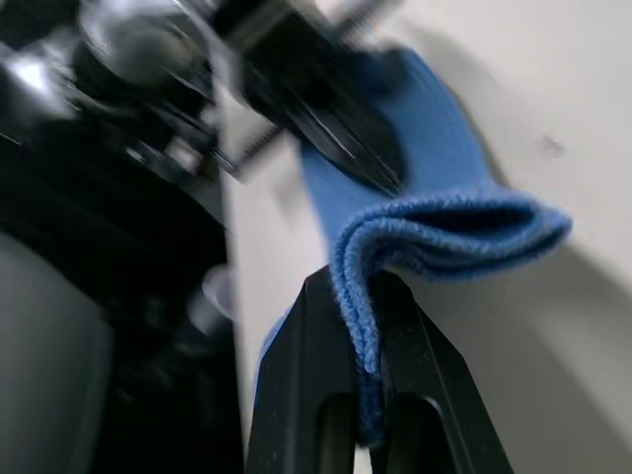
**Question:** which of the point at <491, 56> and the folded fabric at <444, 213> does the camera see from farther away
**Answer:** point at <491, 56>

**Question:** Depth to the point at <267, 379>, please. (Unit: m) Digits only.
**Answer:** 0.060

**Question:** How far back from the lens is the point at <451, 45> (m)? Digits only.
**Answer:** 0.198

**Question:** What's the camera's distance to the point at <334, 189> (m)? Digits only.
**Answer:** 0.168

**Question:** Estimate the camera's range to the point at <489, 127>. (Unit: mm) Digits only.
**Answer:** 162

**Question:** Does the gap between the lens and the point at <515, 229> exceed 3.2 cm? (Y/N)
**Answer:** Y

